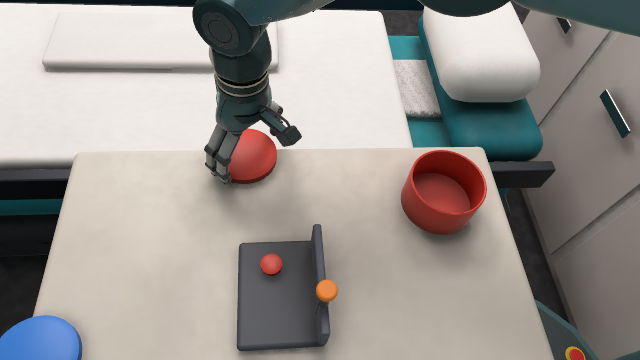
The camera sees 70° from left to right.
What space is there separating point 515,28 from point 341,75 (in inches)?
17.11

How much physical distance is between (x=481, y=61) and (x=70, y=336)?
933mm

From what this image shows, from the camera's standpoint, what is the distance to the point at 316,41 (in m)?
1.260

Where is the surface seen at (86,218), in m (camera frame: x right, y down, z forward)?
(-0.297, 0.049, 0.577)

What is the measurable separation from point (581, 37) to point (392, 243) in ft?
3.474

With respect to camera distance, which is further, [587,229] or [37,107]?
[587,229]

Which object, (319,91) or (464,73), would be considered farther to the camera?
(319,91)

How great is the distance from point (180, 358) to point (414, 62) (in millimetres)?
1057

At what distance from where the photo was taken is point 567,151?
135.1cm

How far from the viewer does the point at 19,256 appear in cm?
135.7

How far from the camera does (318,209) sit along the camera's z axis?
611mm

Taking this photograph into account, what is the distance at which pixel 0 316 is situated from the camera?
4.138ft

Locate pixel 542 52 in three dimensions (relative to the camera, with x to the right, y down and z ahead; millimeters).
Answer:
(717, -411, 1463)

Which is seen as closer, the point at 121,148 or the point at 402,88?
the point at 121,148

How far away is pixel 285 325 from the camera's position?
0.513 m

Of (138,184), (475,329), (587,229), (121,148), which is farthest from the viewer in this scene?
(587,229)

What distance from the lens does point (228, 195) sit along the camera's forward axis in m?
0.612

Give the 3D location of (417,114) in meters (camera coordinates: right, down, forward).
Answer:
(0.259, -0.174, 1.206)

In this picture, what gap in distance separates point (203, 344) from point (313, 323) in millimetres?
125

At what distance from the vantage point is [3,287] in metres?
1.304

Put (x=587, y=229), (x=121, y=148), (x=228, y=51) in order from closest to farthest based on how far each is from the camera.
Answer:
(x=228, y=51)
(x=121, y=148)
(x=587, y=229)

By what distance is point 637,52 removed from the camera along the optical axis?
1088mm

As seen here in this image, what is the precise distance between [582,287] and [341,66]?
0.927 meters
